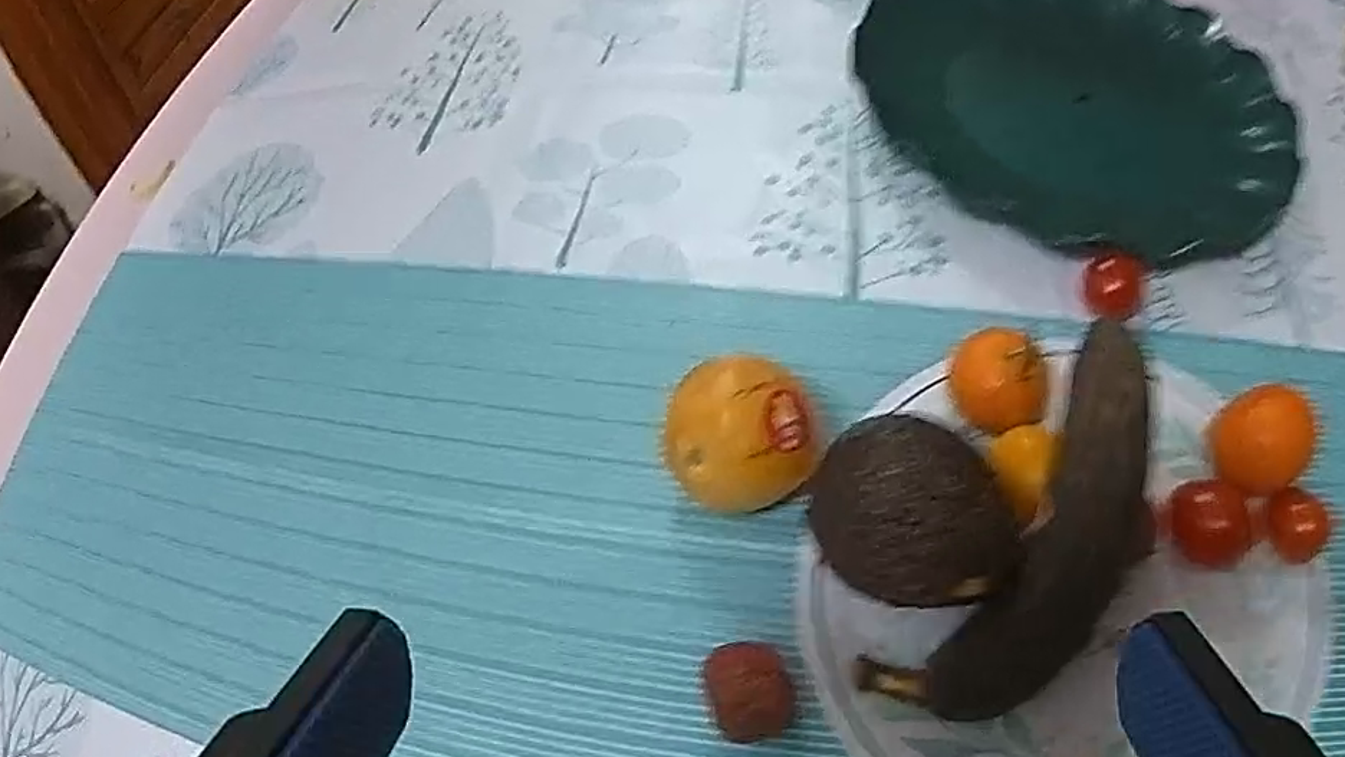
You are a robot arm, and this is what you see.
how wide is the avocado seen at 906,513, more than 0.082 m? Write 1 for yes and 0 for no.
0
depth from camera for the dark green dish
0.423 m
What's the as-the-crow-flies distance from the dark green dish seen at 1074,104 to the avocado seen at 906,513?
0.278 m
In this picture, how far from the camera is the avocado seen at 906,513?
0.251 m
